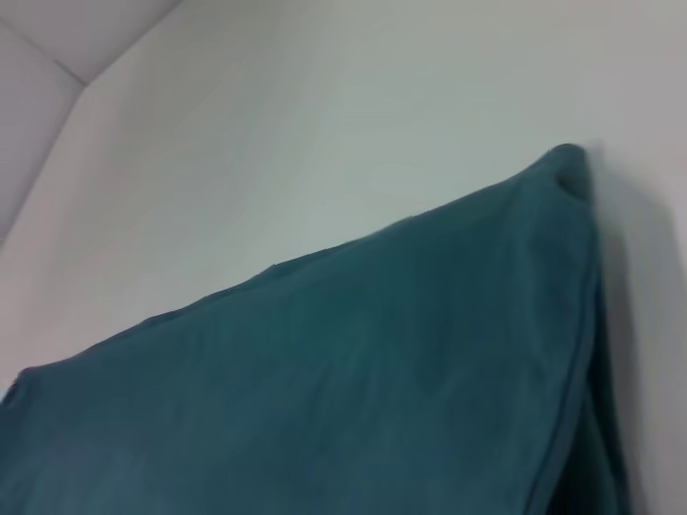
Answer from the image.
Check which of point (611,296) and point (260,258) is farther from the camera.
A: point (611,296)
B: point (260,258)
B
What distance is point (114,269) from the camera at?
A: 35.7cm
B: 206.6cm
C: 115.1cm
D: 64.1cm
D
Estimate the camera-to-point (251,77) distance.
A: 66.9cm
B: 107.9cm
A
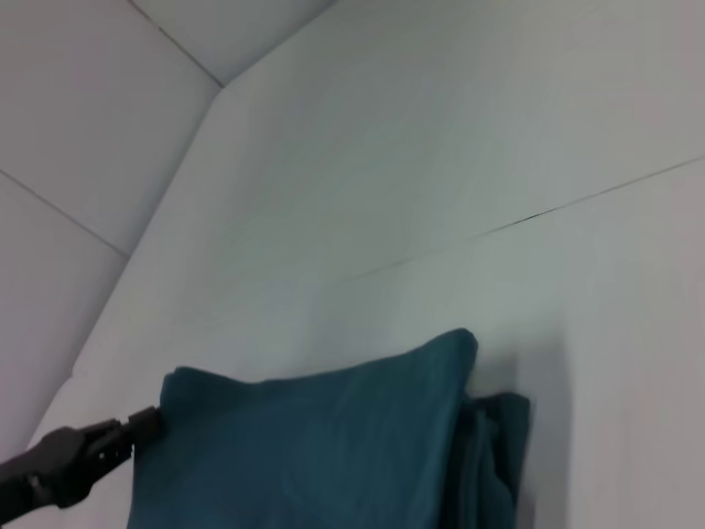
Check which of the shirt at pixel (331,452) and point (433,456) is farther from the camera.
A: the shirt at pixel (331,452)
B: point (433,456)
A
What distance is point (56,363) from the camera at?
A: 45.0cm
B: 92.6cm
B
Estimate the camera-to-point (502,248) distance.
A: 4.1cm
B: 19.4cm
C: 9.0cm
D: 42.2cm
D
